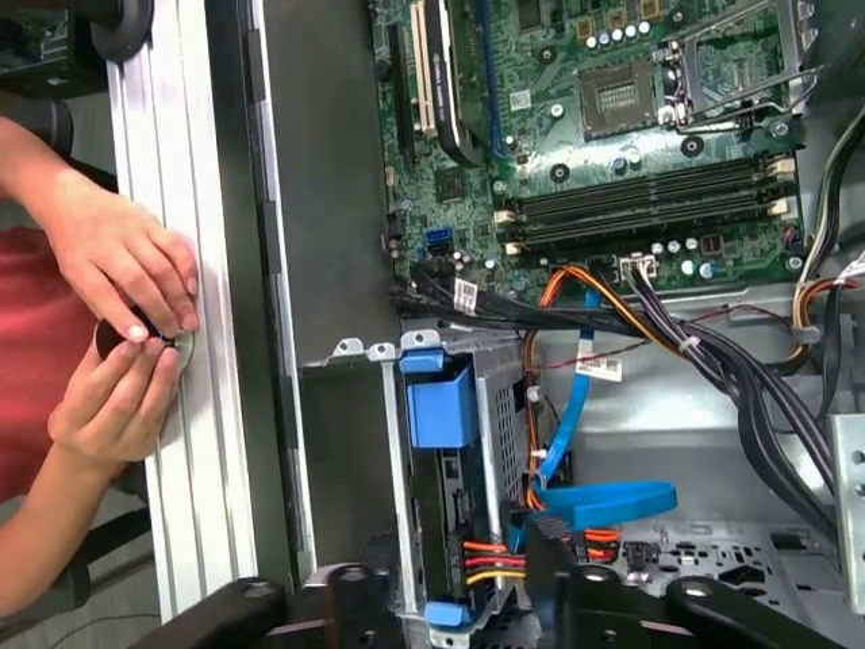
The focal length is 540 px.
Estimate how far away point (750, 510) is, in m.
0.312
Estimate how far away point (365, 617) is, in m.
0.099
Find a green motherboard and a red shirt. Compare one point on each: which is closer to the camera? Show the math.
Green motherboard: at (577, 168), depth: about 33.0 cm
Red shirt: at (46, 325), depth: about 62.6 cm
Comparison: 33.0 < 62.6
Closer to the camera: green motherboard
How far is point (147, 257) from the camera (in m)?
0.441
